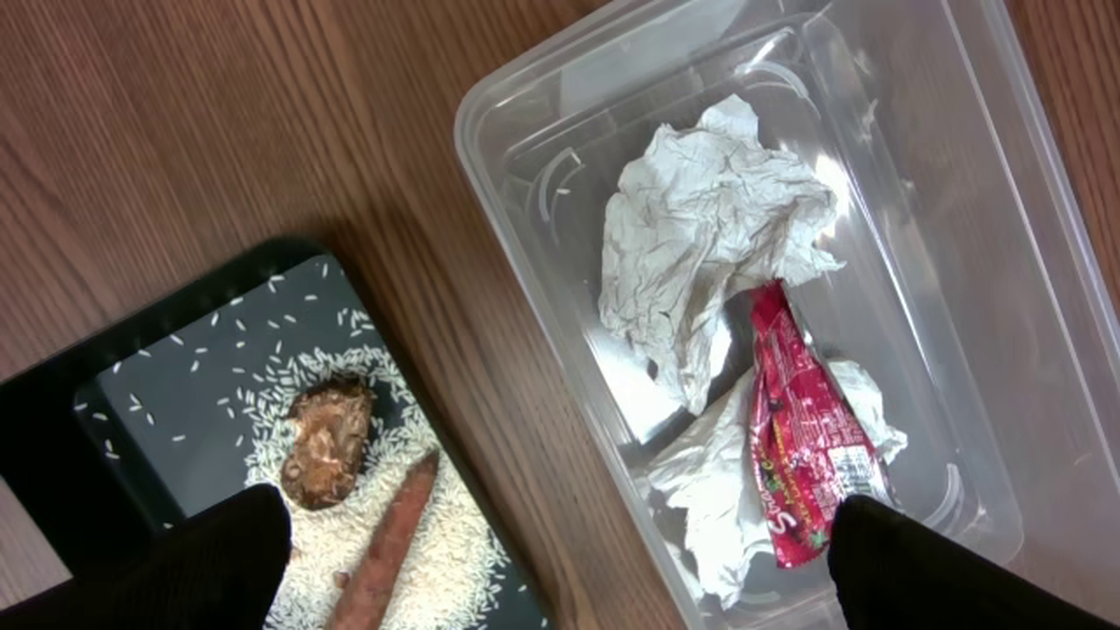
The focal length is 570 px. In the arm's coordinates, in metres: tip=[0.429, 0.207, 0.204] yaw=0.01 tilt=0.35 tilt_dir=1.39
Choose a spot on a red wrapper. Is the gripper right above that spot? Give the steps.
Red wrapper: at (814, 457)
Going straight down, the gripper lands at: (533, 334)
Gap right in the picture ≈ 0.134 m
Gap up in the picture ≈ -0.053 m
Picture right, in the arm's axes = (cos(yaw), sin(yaw)) = (cos(0.01), sin(0.01)) = (1.000, 0.010)
Picture up, in the arm's axes = (-sin(yaw), cos(yaw)) = (-0.010, 1.000)
Move = gap right × picture right + gap up × picture up = 0.134 × (1.000, 0.010) + (-0.053) × (-0.010, 1.000) = (0.135, -0.052) m
New position = tip + move = (0.429, 0.207) + (0.135, -0.052) = (0.564, 0.155) m
Length of the move = √(0.135² + (-0.052)²) = 0.145 m
Lined up (within 0.02 m)? 0.145 ≥ 0.02, so no
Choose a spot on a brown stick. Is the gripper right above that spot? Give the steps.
Brown stick: at (363, 602)
Going straight down, the gripper lands at: (533, 334)
Gap right in the picture ≈ -0.086 m
Gap up in the picture ≈ -0.133 m
Picture right, in the arm's axes = (cos(yaw), sin(yaw)) = (cos(0.01), sin(0.01)) = (1.000, 0.010)
Picture up, in the arm's axes = (-sin(yaw), cos(yaw)) = (-0.010, 1.000)
Move = gap right × picture right + gap up × picture up = -0.086 × (1.000, 0.010) + (-0.133) × (-0.010, 1.000) = (-0.085, -0.134) m
New position = tip + move = (0.429, 0.207) + (-0.085, -0.134) = (0.344, 0.073) m
Length of the move = √((-0.085)² + (-0.134)²) = 0.159 m
Lined up (within 0.02 m)? 0.159 ≥ 0.02, so no
